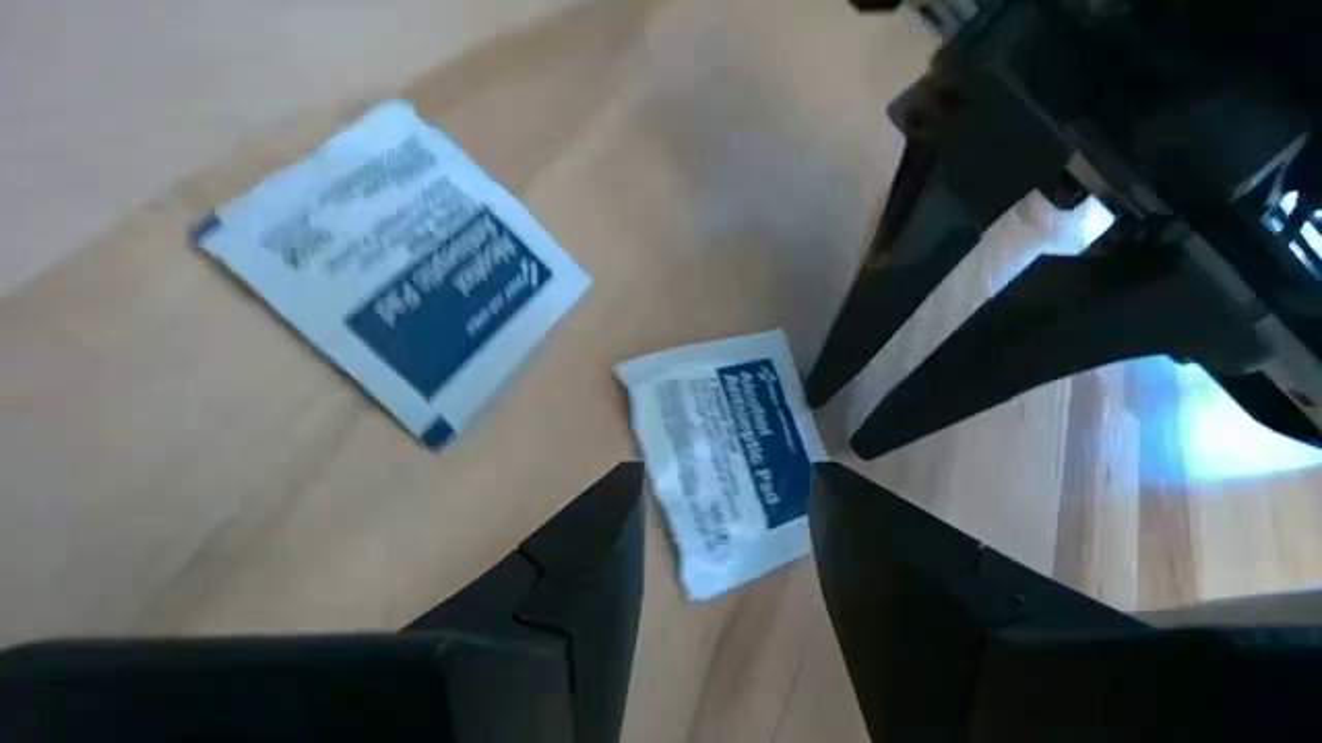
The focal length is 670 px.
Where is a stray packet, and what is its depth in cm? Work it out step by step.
Position in the image: (732, 446)
Endpoints: (699, 345), (770, 569)
Size in pixels = sqrt((770 - 699)^2 + (569 - 345)^2) = 235 px
Actual size ≈ 5.2 cm
Depth = focal length * actual size / size in pixels = 670 * 5.2 / 235 = 14.8 cm
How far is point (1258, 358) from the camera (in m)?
0.133
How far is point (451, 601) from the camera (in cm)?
6.3
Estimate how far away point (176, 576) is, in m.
0.089
